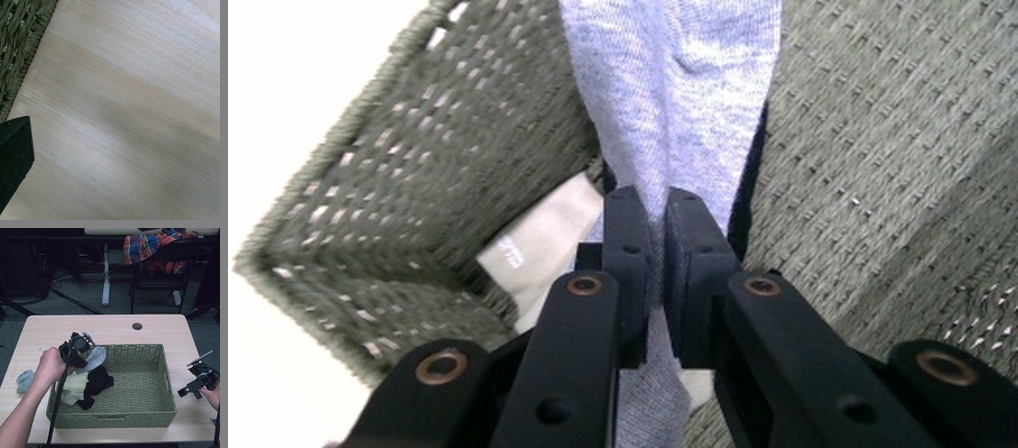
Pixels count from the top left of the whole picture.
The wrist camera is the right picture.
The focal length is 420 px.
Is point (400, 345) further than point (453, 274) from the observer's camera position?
No

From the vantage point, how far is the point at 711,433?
242 millimetres

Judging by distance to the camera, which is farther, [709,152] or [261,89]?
[261,89]

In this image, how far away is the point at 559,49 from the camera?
224mm

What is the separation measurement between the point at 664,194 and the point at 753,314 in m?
0.056

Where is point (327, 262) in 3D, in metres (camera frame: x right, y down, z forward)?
(-0.123, 0.016, 0.173)

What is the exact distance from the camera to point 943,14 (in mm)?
234

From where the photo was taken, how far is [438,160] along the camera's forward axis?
20.2 centimetres

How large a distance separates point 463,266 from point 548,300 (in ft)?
0.658

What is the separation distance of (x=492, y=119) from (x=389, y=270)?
0.090 meters

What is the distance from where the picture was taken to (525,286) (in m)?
0.232

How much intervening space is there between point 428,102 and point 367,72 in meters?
0.138

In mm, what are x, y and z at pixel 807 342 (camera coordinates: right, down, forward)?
(27, 18, 62)

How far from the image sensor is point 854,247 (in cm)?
23.6

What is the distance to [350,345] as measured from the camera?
14.5 centimetres

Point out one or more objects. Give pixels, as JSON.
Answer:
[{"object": "grey sock", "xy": [672, 78]}]

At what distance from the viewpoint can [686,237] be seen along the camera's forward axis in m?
0.091

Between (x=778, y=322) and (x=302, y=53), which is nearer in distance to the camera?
(x=778, y=322)
